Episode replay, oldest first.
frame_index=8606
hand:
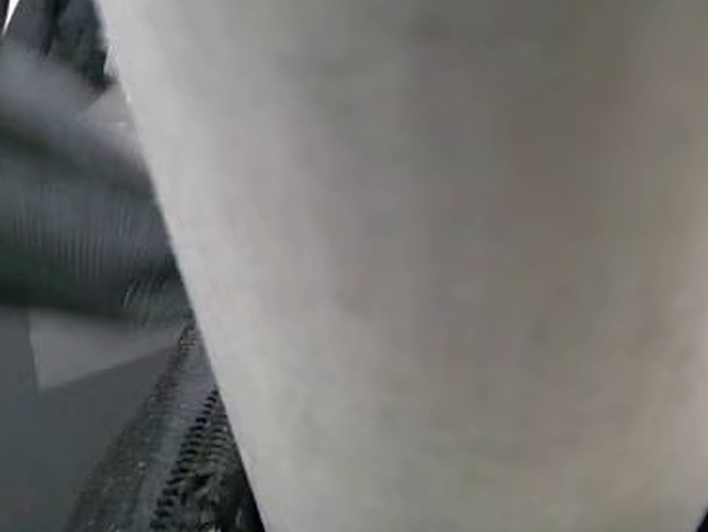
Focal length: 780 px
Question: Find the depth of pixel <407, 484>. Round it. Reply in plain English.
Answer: I'd say 5 centimeters.

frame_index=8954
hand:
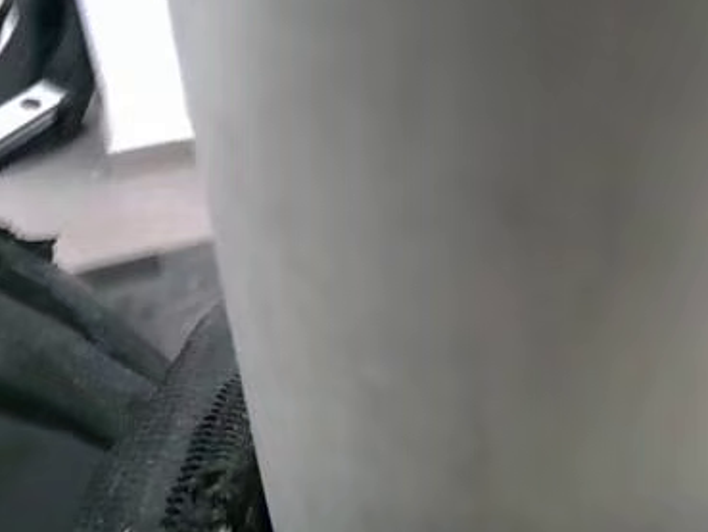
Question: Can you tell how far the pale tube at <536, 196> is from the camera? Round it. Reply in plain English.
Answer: 5 centimeters, roughly.

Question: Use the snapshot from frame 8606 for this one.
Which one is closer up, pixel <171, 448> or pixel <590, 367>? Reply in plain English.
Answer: It looks like pixel <590, 367> is nearer.

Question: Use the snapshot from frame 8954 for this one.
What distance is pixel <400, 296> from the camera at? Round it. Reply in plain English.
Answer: 5 centimeters or so.

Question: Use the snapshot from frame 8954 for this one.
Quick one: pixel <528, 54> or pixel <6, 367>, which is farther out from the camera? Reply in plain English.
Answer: It would be pixel <6, 367>.

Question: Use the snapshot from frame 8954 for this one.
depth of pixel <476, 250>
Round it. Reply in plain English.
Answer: Pixel <476, 250> sits about 5 centimeters away.

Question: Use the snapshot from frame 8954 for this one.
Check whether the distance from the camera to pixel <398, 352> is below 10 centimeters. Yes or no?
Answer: Yes

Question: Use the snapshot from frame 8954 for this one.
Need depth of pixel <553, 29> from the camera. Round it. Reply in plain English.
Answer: Roughly 4 centimeters from the viewpoint.

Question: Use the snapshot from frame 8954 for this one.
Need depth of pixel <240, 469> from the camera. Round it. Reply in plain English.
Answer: Pixel <240, 469> sits about 6 centimeters away.

